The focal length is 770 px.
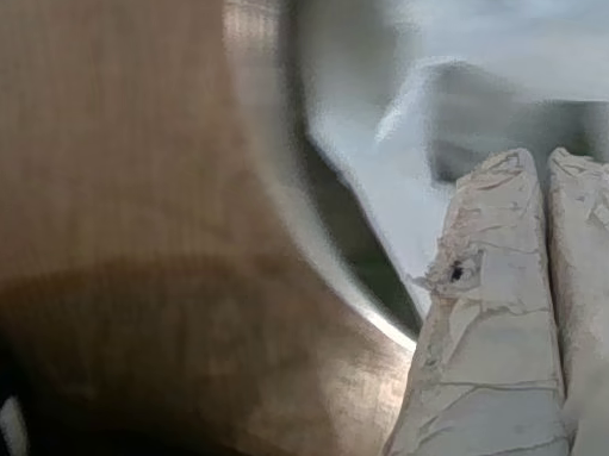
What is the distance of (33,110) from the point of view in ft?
1.723

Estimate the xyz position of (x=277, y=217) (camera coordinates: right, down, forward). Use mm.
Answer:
(-16, -7, 542)

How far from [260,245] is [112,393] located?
167mm

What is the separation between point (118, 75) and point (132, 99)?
0.054 ft

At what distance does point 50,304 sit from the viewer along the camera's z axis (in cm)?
58.3

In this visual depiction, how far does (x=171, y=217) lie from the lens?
0.547m

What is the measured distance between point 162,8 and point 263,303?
210 mm

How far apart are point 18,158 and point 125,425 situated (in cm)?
21.7

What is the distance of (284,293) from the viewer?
0.566 meters

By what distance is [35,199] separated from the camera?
1.802ft

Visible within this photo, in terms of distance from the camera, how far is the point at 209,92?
511mm

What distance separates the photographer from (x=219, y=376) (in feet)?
1.973

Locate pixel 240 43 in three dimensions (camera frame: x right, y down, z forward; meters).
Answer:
(-0.038, -0.114, 0.496)

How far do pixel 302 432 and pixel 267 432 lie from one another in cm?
2.6

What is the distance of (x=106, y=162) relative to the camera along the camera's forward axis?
53.5 centimetres

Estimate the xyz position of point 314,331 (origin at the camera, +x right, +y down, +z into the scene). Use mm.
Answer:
(9, 76, 578)

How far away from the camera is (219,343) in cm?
58.9

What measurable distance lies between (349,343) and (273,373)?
6.2 centimetres
